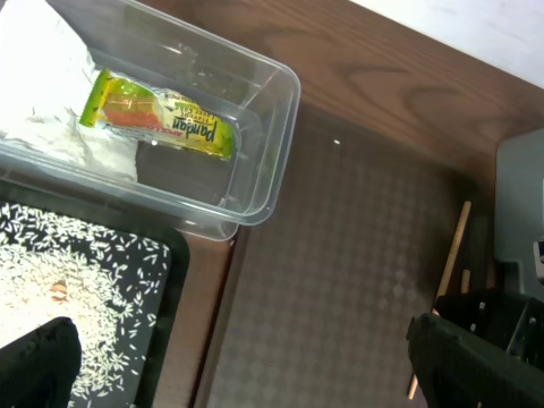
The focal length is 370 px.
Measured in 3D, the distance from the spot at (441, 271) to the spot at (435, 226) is 2.1 in.
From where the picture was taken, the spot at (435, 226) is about 17.8 in away.
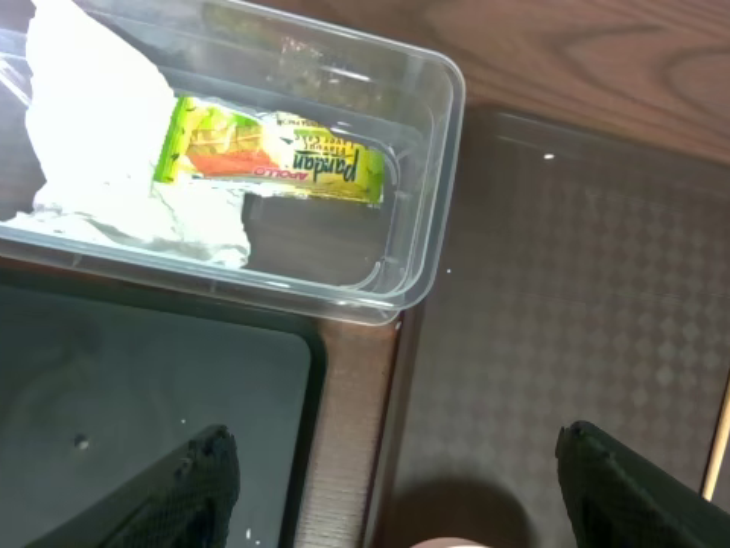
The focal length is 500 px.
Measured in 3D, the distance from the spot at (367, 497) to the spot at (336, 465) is 1.1 in.
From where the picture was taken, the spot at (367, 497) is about 12.2 in away.
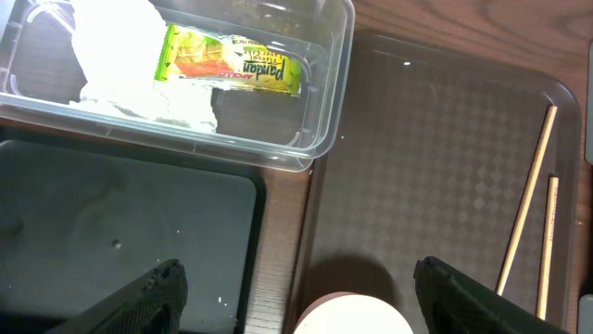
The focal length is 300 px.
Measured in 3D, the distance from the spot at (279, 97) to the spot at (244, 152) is 2.7 in.
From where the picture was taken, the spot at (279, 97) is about 12.6 in away.
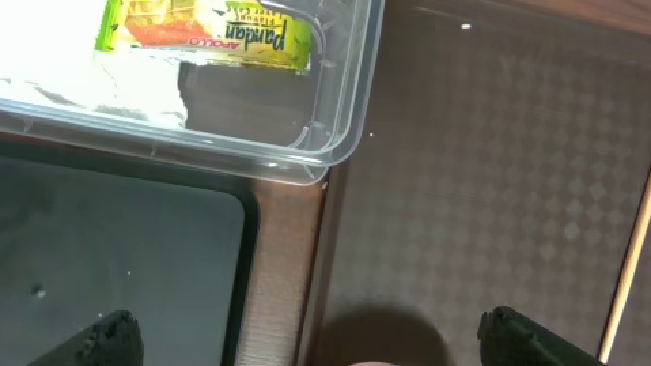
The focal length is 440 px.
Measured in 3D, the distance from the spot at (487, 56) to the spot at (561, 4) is 3.4 in.
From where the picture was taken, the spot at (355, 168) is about 12.7 in away.
